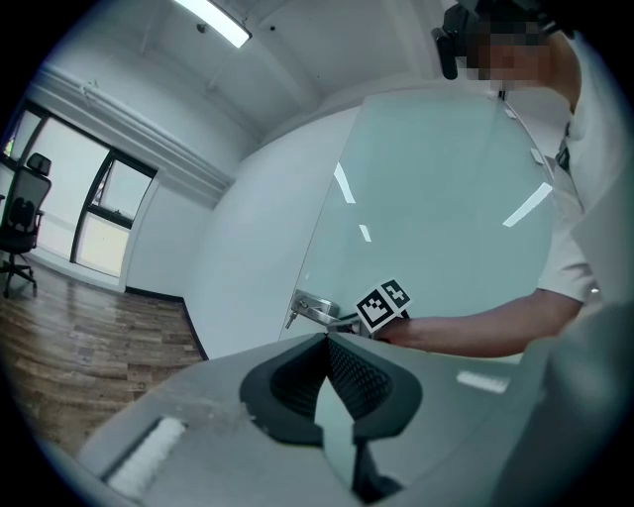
Depth ordering question: the surface at column 229, row 155 in front of the surface at column 429, row 245 relative to the camera?
No
What's the front-to-back distance from the surface at column 198, row 306 to the surface at column 292, row 121, relative to the camera? A rough figure will do. Tell me briefly.
0.5 m more distance.
Compare the depth of the surface at column 196, row 253 and the surface at column 398, row 261. Which is farther? Tell me briefly.
The surface at column 196, row 253, I'd say.
Straight-line distance, the surface at column 398, row 261 to the surface at column 198, row 306? A rough figure will do. Tell me briefly.
About 1.8 m apart.
From the camera, how far is the surface at column 192, row 271? A rough figure will do. Tell me briefly.
Around 1.7 m.
